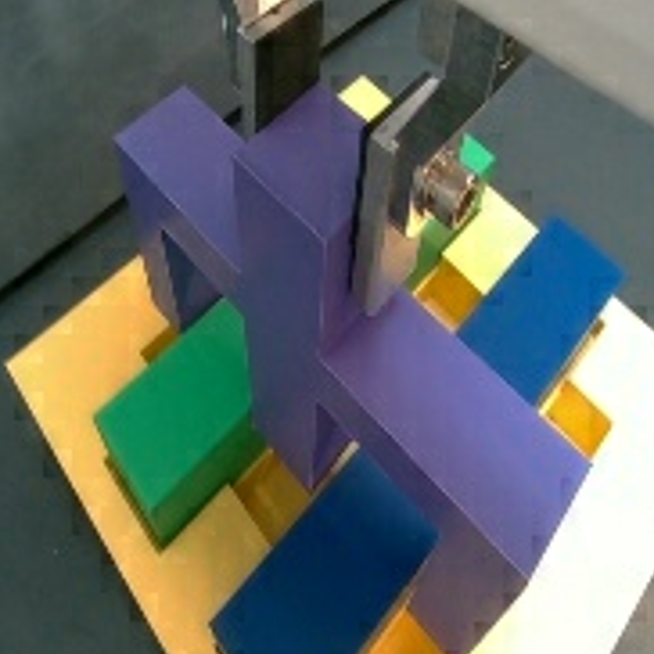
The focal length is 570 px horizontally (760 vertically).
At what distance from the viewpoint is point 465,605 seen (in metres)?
0.159

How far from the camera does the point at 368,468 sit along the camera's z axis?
0.200 meters

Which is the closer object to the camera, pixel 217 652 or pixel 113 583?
pixel 217 652

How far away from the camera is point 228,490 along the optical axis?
0.222 metres

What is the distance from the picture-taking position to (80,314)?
253mm

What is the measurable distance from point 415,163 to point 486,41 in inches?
0.92

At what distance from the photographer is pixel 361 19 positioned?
459mm

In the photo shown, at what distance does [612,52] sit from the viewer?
64mm

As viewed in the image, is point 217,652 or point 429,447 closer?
point 429,447

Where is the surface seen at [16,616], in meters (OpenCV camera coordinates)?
(-0.140, 0.098, 0.242)

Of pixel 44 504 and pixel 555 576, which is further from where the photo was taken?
pixel 44 504

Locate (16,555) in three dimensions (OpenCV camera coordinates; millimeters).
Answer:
(-147, 81, 254)

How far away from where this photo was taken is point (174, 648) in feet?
0.639

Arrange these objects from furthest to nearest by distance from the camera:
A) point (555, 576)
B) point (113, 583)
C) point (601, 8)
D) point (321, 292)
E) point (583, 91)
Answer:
point (583, 91)
point (113, 583)
point (555, 576)
point (321, 292)
point (601, 8)

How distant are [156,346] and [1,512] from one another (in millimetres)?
101

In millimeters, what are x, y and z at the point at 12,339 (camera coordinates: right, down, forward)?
(-178, 5, 306)

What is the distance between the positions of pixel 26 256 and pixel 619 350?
0.317 m

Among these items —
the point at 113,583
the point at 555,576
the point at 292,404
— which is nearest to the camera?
the point at 292,404

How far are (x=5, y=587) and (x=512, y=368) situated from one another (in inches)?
9.24

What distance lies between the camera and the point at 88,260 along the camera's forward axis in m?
0.334

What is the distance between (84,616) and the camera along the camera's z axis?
0.245m

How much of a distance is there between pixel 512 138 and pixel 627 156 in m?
0.080

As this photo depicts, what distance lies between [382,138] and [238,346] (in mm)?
121
